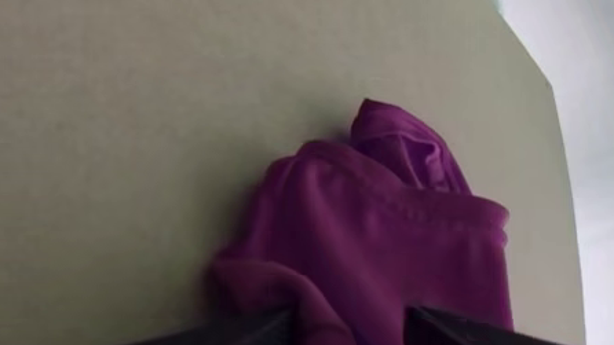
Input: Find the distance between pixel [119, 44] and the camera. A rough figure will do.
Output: Approximately 17 cm.
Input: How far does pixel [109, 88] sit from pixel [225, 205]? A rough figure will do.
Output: They're about 6 cm apart.
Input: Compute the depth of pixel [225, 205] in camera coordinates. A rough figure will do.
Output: Roughly 18 cm from the viewpoint.
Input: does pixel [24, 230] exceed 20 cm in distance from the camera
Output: no
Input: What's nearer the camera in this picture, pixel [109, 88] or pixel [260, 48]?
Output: It's pixel [109, 88].
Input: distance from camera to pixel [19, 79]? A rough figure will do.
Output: Its depth is about 14 cm.
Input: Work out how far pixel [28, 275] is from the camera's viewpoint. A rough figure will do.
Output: Somewhere near 12 cm.
